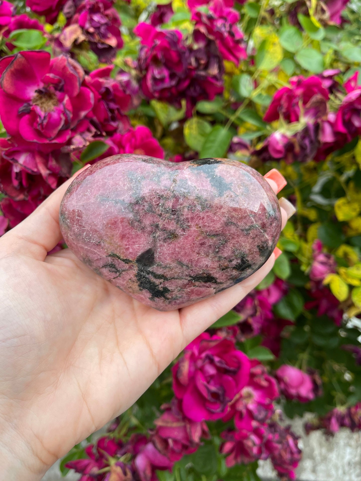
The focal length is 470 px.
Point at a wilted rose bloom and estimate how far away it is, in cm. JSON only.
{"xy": [209, 377], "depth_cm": 35.1}
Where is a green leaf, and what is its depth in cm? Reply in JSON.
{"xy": [27, 39], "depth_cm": 36.4}
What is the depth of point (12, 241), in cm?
35.0
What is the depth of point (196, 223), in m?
0.331
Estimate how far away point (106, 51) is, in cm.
38.6
